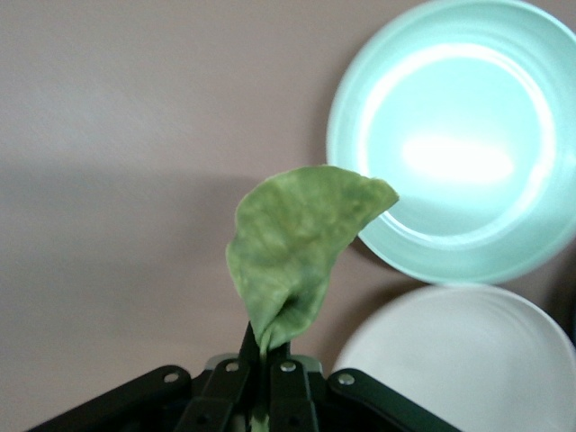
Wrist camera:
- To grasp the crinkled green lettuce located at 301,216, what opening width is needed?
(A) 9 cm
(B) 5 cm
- (B)
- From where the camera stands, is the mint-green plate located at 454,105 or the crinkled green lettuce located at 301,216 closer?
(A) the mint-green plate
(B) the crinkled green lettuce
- (B)
